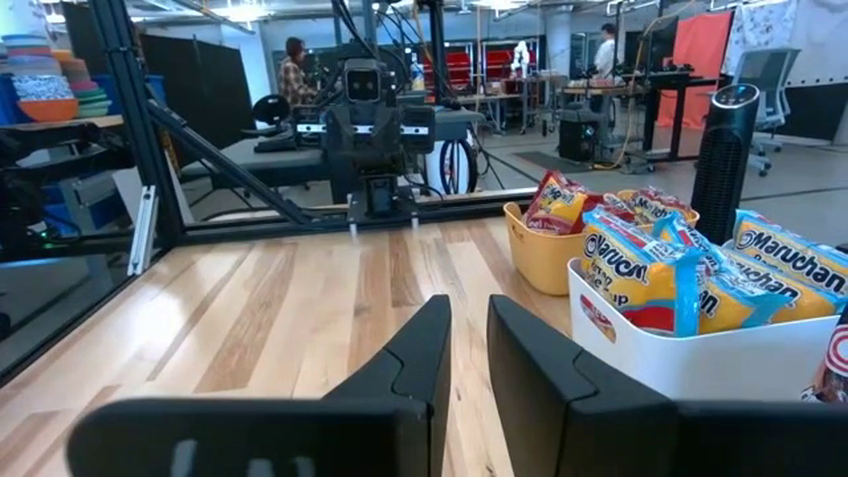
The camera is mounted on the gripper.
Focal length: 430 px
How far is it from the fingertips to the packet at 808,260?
Looks like 27.7 centimeters.
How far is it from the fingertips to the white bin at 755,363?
Looks like 25.9 centimeters.
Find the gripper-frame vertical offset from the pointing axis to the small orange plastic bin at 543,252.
You'd move 12.1 centimeters down.
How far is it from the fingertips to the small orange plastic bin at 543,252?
Looks like 38.0 centimeters.
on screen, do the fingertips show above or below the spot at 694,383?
The fingertips appear above the spot at 694,383 in the picture.
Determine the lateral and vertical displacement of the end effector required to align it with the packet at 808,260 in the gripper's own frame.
It's 22.8 centimeters right and 4.9 centimeters down.
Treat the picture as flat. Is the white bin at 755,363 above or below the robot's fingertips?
In the picture, the white bin at 755,363 is below the robot's fingertips.
